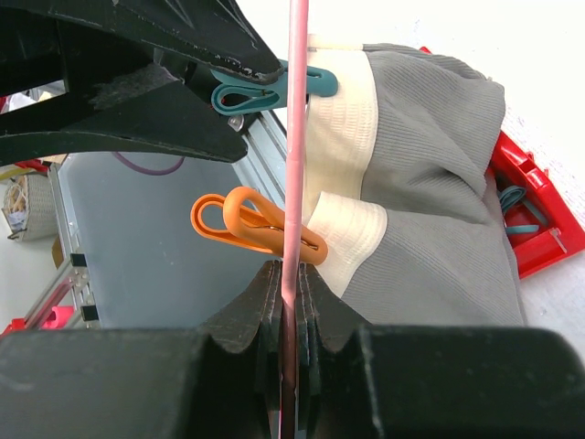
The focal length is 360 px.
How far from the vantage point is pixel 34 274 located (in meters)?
2.17

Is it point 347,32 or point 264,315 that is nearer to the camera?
point 264,315

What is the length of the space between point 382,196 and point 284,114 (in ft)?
0.96

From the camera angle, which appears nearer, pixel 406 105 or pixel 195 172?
pixel 406 105

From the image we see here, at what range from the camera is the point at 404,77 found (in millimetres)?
181

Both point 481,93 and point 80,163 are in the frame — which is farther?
point 80,163

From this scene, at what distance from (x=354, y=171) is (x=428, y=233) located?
0.165ft

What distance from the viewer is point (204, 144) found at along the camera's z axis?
17.7 cm

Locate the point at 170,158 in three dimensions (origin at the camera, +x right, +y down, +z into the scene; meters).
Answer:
(-0.198, -0.098, 0.591)

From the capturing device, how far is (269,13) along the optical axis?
49.4 centimetres

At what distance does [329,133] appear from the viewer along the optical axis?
0.561 feet

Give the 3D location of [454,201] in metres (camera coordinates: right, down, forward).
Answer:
(0.094, -0.009, 0.205)

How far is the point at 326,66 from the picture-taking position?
17.0 centimetres

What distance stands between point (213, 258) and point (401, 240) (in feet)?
1.20

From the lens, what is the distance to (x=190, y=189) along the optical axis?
21.64 inches

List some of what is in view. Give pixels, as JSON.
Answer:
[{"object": "hanger", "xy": [295, 137]}]

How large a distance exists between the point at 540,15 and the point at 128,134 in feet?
1.11

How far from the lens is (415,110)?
18.7 cm
